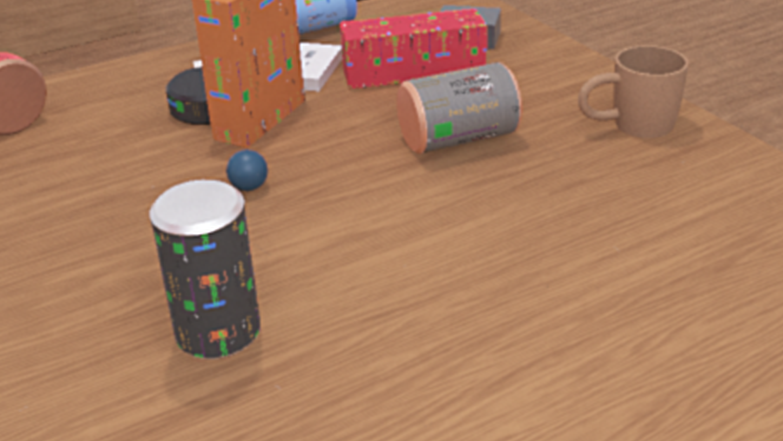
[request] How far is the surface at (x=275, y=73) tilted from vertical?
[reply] 0 deg
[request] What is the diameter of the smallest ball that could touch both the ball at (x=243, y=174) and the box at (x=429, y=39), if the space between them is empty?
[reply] 0.20 meters
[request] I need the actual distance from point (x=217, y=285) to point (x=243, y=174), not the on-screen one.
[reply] 0.22 meters
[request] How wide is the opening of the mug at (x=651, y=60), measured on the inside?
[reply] 0.07 meters
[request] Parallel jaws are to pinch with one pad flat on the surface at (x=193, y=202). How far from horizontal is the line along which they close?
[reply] 90 deg
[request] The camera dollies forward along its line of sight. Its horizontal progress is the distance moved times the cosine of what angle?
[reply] 35 deg
